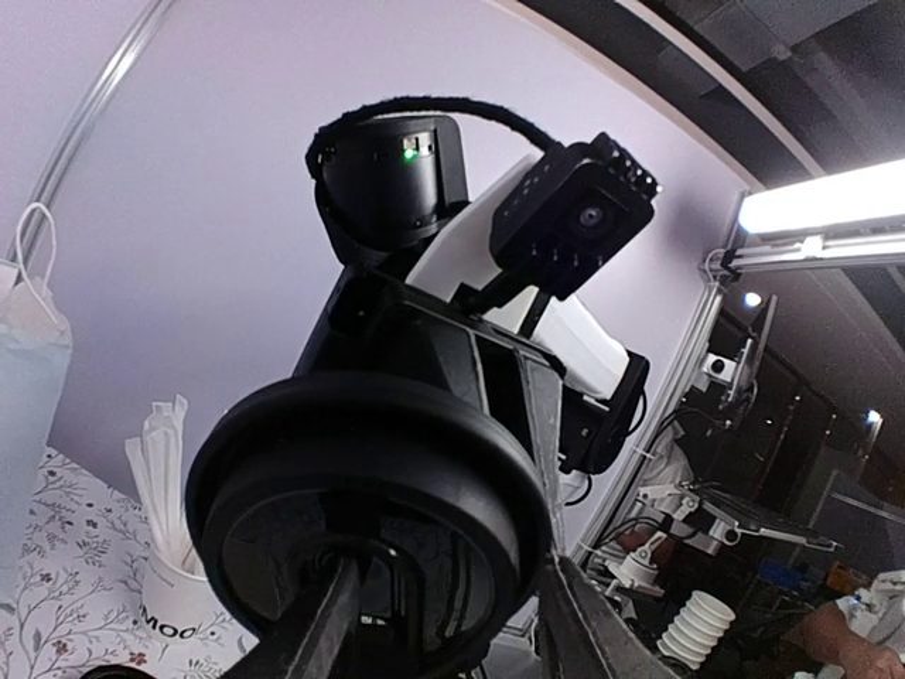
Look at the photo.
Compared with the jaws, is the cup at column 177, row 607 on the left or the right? left
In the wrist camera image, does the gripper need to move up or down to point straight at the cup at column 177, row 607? down
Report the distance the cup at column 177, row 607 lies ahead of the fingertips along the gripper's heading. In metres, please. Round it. 0.14 m
